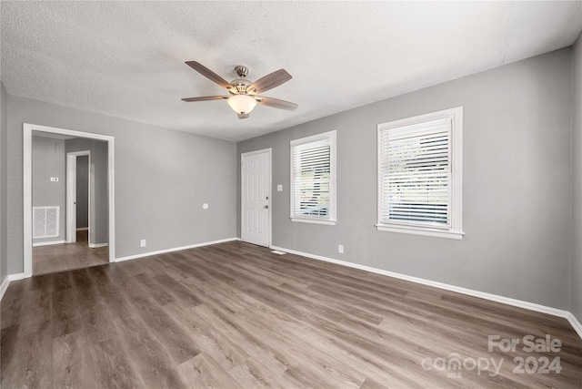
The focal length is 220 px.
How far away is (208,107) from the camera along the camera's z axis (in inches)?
135

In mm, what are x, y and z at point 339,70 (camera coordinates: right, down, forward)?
(542, -1377, 2451)

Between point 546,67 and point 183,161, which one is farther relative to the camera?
point 183,161

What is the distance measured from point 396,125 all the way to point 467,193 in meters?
1.22

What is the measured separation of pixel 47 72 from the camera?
2441 millimetres

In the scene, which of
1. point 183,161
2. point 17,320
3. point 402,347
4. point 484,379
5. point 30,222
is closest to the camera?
point 484,379

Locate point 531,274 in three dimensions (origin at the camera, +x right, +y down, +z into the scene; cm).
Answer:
(242, 81, 222)

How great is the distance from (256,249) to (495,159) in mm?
4074

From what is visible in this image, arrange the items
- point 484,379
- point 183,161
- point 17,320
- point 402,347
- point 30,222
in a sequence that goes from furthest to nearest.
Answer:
point 183,161 → point 30,222 → point 17,320 → point 402,347 → point 484,379

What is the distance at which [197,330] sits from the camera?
1.94m

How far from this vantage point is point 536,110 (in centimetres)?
220

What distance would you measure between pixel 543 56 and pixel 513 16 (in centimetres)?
86

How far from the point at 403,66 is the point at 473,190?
1.60 meters

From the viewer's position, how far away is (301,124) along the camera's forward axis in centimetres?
429

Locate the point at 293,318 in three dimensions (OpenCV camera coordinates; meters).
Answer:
(0.02, 1.19, 2.12)

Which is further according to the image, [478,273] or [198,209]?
[198,209]

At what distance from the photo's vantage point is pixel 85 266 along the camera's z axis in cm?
365

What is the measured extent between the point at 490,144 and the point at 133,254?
18.4 feet

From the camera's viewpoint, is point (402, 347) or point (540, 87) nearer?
point (402, 347)

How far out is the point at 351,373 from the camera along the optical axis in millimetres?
1463

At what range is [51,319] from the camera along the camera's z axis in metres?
2.10

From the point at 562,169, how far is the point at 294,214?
349 cm

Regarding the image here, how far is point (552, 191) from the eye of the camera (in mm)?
2131
